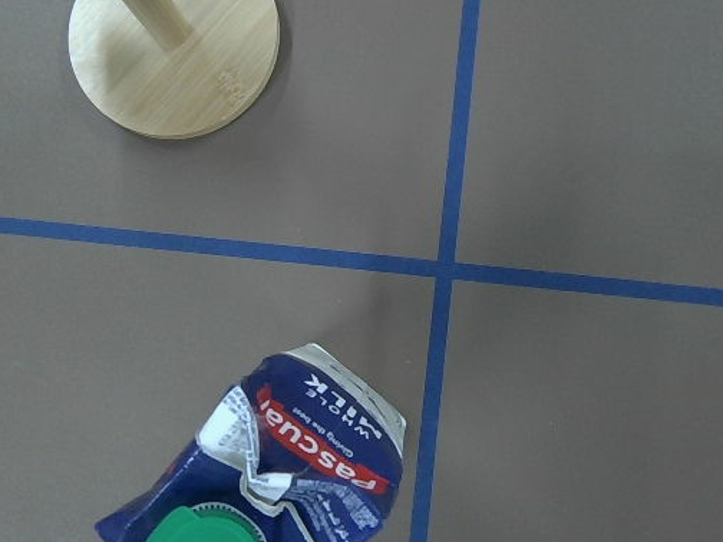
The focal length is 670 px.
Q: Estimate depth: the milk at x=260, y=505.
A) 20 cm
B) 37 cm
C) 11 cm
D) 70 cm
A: A
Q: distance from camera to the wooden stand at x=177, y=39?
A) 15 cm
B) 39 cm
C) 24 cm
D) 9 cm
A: B
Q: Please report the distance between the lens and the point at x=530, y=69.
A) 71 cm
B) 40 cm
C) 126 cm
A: B
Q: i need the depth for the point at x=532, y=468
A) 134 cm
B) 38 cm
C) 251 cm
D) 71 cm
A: B
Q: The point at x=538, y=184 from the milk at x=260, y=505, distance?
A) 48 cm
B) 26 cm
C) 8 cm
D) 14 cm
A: B
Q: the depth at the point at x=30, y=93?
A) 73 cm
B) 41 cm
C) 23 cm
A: B
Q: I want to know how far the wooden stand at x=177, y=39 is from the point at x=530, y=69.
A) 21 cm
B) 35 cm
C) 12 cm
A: A
